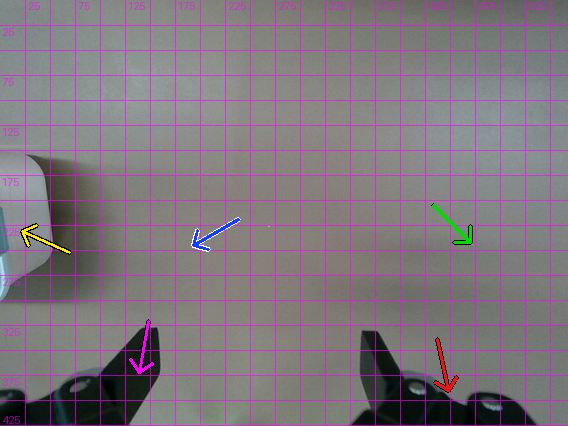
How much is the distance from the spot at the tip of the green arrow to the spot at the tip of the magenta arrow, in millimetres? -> Approximately 594 mm
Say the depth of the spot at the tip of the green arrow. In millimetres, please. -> Approximately 593 mm
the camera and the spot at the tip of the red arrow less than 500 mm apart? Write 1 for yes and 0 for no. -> 0
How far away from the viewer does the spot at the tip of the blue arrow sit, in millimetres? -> Approximately 596 mm
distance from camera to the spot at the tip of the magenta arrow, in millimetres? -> Approximately 134 mm
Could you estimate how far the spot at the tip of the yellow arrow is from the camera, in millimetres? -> Approximately 500 mm
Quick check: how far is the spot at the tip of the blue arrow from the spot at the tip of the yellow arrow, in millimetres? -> Approximately 249 mm
